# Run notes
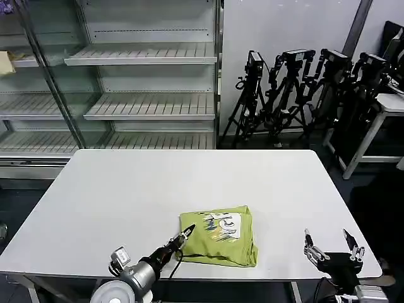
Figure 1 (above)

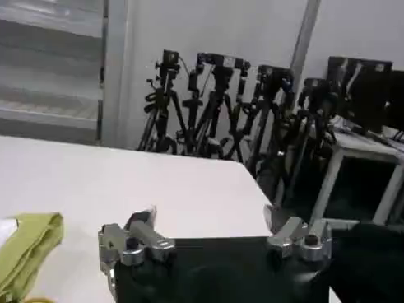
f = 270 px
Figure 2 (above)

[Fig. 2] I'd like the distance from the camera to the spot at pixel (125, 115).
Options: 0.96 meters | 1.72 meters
1.72 meters
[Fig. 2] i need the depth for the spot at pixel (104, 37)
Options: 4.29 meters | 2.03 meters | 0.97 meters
0.97 meters
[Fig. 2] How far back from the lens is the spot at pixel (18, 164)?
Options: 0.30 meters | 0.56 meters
0.56 meters
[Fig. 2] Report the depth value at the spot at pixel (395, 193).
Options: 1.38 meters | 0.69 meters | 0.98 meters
1.38 meters
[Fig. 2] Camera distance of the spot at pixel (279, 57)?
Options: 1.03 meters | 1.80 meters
1.80 meters
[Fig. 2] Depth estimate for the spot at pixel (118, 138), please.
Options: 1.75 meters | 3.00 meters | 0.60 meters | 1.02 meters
1.75 meters
